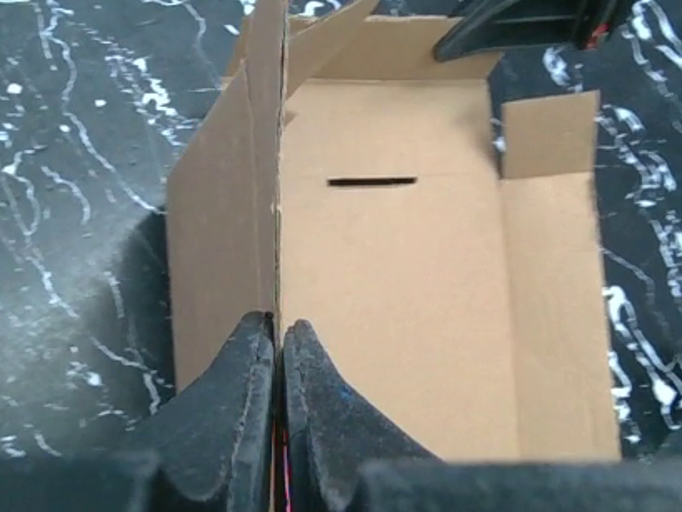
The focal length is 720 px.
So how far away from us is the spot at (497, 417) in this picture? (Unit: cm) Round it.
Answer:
The z-distance from the camera to the spot at (497, 417) is 45 cm.
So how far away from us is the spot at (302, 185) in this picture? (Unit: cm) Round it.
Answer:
The z-distance from the camera to the spot at (302, 185) is 43 cm.
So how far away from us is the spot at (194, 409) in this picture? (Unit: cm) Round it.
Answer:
The z-distance from the camera to the spot at (194, 409) is 9 cm.
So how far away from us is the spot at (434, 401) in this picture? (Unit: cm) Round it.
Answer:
The z-distance from the camera to the spot at (434, 401) is 44 cm.
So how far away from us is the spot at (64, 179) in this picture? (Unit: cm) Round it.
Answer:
The z-distance from the camera to the spot at (64, 179) is 40 cm.
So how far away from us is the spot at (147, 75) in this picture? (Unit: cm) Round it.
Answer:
The z-distance from the camera to the spot at (147, 75) is 44 cm.
